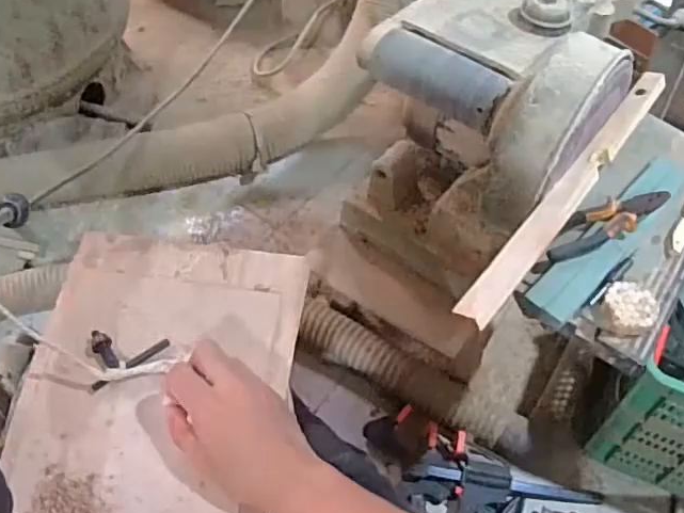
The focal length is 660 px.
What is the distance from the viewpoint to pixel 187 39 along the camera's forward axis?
1.74 meters

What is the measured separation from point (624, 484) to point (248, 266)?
75.0 cm

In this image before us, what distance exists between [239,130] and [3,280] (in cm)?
55.5

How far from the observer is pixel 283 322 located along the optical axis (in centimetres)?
60.1

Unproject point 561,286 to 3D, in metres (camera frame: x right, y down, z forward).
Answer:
(0.191, 0.026, 0.553)

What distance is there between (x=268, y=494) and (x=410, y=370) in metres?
0.63

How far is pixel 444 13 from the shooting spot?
2.495 ft

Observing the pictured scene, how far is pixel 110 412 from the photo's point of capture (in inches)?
21.27

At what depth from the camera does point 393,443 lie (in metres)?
1.00

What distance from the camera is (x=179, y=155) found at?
129.9 centimetres

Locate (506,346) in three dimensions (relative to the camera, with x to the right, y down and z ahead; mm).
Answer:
(283, 156, 1113)

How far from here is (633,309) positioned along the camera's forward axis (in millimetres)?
533

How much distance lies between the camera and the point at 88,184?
1.30 meters

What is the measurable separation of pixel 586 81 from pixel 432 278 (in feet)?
1.27

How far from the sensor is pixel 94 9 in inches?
47.25

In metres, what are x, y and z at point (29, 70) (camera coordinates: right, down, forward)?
(-0.634, -0.365, 1.175)
